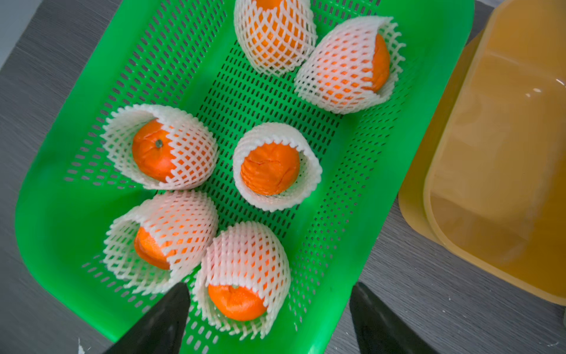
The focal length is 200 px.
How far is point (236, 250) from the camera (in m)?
0.17
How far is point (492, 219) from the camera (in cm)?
22.3
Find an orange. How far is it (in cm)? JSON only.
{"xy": [272, 164], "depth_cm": 17.4}
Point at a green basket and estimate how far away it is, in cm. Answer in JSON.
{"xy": [168, 57], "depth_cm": 20.9}
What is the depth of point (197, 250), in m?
0.18
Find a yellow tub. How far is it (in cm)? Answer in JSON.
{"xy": [482, 193], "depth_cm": 22.6}
